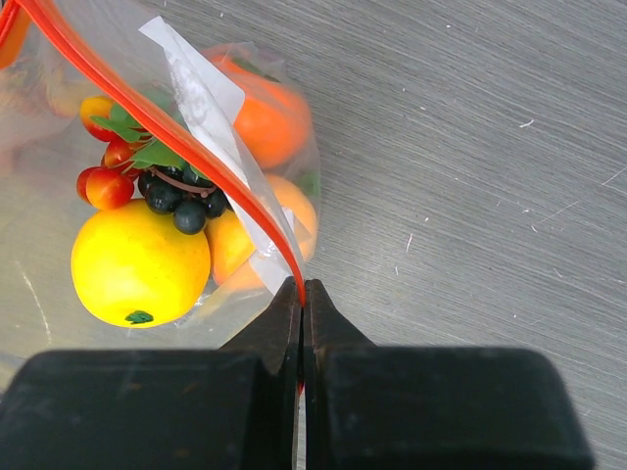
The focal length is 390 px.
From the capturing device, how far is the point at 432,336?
34.9 cm

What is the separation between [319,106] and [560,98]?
19.9cm

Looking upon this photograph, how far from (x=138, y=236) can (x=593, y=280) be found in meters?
0.38

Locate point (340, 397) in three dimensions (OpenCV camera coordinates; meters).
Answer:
(0.003, 0.014, 0.033)

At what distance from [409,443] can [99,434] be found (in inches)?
0.97

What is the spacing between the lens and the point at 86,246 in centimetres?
20.8

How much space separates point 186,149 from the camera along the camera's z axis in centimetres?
10.7

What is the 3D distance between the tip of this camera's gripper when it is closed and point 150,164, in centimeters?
10.3

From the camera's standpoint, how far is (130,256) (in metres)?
0.20

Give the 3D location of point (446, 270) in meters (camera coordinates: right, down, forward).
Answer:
(0.121, 0.027, 0.338)

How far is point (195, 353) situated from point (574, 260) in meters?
0.39

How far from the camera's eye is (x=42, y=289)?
329 mm

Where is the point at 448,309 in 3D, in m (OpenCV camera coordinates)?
(0.126, 0.063, 0.345)

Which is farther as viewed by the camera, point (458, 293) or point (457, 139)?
point (458, 293)

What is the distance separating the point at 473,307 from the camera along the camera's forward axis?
1.133ft

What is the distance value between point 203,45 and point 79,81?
0.328 ft

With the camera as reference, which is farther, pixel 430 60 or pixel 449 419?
pixel 430 60

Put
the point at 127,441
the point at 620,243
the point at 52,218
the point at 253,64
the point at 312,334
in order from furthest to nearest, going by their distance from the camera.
the point at 620,243
the point at 52,218
the point at 253,64
the point at 312,334
the point at 127,441

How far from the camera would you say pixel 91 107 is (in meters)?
0.20

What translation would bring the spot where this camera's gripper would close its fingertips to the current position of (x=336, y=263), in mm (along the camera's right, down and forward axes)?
(27, 3, 184)

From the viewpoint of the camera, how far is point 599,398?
369mm

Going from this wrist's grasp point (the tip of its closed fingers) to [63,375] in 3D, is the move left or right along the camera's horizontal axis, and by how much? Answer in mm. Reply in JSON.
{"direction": "left", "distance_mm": 19}

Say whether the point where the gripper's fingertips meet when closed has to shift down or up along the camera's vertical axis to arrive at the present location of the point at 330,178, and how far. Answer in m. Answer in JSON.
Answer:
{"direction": "up", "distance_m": 0.068}

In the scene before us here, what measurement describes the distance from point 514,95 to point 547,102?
0.093ft

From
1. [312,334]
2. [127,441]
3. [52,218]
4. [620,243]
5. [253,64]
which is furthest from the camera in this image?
[620,243]

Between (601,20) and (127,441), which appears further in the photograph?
(601,20)

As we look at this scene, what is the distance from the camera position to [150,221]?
0.677 feet
